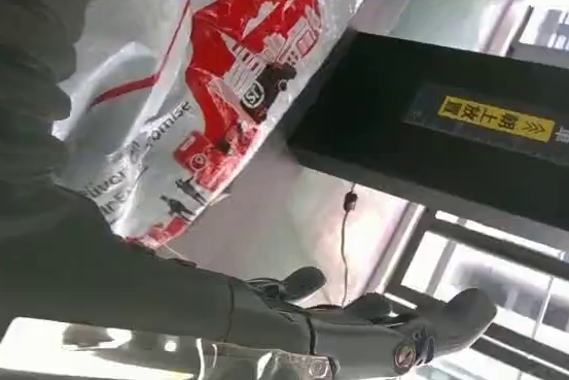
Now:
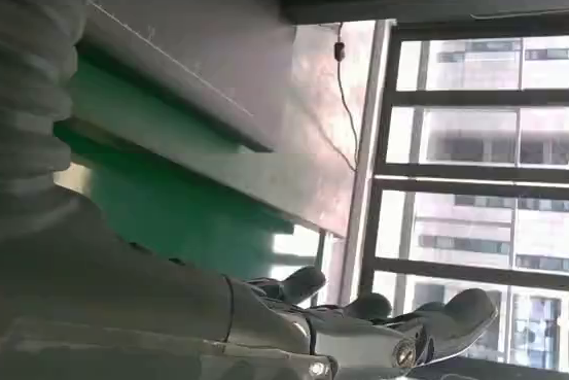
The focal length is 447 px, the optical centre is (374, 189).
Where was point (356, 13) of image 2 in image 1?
[366, 181]
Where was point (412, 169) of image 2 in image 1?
[423, 299]
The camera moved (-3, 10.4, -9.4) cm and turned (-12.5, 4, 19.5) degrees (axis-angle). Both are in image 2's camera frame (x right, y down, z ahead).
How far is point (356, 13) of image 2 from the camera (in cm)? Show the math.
In image 1: (366, 181)
Lens distortion: small
Corrected for the turn = (366, 181) rotated by (12.5, -4, -19.5) degrees = (315, 92)
Shift in y = 92 - 13 = 79 px
Pixels from centre = 92 - 189 = -97 px
Depth = (focal length × move down - pixels from centre × move ahead) / shift = (447 × 10.4 - (-97) × (-9.4)) / 79 = (4648.8 - 911.8) / 79 = 3737 / 79 = 47.3 cm
